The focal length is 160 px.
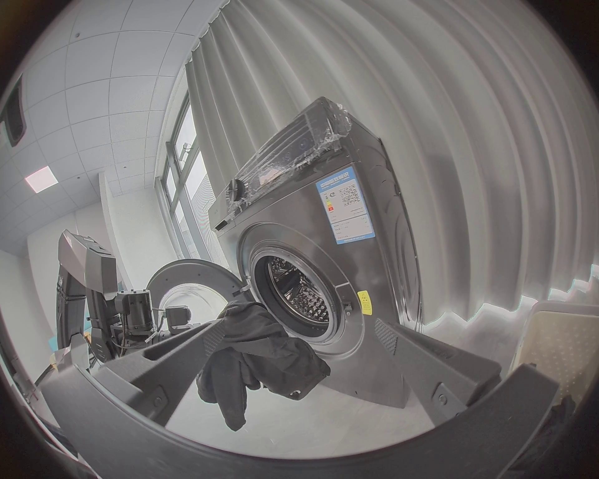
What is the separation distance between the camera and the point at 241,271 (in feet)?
1.893

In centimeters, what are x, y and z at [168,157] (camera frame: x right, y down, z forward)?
(-228.9, -143.2, 213.8)

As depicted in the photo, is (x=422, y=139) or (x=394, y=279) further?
(x=422, y=139)

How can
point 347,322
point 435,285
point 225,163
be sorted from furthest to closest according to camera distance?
1. point 225,163
2. point 435,285
3. point 347,322

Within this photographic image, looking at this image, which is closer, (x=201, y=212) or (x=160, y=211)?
(x=201, y=212)

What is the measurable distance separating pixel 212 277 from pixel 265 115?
0.882 m

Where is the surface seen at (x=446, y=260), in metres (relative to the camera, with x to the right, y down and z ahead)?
(0.607, 0.090, 0.524)

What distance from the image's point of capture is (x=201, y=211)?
2.238 metres

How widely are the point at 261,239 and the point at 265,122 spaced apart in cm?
76.3

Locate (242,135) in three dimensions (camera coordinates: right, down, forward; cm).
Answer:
(-36.7, -66.0, 89.1)

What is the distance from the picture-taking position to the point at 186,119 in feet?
5.619

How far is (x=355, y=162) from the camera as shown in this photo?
215 millimetres

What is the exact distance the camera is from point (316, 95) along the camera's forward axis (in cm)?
58.0

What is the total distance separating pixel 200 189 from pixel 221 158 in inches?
51.66

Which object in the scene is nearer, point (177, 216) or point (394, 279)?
point (394, 279)

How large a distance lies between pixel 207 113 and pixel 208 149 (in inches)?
12.25

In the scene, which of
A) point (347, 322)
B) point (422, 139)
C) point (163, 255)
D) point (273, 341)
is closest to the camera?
point (273, 341)

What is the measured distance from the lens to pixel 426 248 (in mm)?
521

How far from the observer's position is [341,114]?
21.2 cm

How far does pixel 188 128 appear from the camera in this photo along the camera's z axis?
1733mm

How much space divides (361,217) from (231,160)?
3.605 feet

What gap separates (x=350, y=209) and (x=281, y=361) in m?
0.253

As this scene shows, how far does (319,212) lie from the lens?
0.274 m
